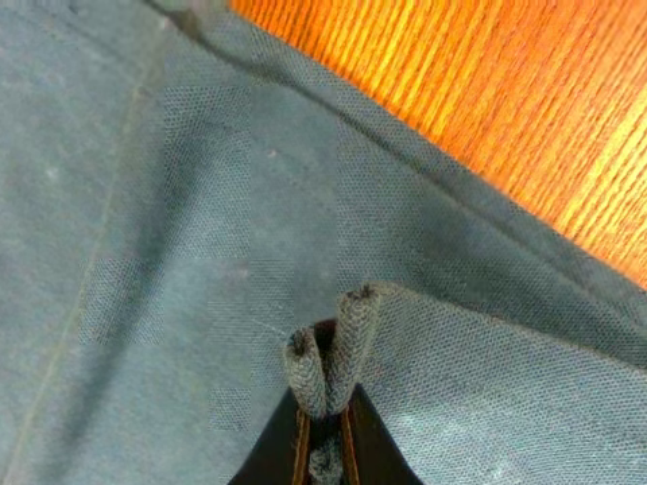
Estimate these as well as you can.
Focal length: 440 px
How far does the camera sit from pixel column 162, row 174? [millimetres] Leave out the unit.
138

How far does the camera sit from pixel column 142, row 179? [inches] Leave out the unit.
5.5

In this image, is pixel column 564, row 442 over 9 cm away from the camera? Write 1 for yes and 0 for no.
1

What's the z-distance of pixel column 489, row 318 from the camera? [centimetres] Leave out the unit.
11.9

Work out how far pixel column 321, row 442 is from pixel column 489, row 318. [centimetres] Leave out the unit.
6.2

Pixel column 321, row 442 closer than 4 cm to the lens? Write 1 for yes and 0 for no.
0

